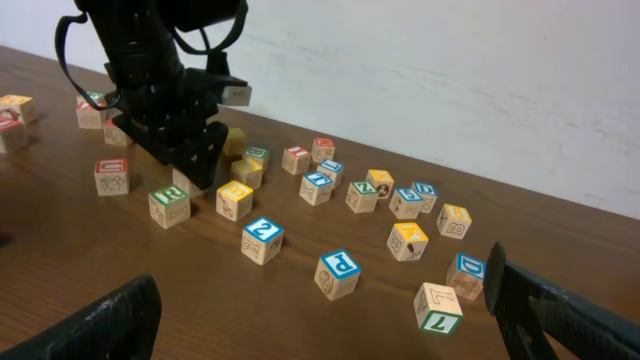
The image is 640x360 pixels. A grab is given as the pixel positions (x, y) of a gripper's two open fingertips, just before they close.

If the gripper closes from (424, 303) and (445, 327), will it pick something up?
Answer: No

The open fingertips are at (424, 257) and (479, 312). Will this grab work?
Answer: No

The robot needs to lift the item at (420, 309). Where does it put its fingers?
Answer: [[405, 284], [468, 351]]

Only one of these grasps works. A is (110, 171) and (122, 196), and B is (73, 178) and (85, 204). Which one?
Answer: A

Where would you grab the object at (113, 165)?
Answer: [[87, 185], [140, 182]]

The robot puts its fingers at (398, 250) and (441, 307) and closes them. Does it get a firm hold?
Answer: No

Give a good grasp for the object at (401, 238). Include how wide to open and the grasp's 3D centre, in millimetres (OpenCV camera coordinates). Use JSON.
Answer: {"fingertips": [[372, 229], [439, 264]], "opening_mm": 84, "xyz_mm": [102, 78, 375]}

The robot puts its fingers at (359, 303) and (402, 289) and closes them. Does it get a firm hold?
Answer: No

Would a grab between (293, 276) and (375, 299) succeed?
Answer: Yes

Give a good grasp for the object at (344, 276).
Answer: [[303, 276], [365, 293]]

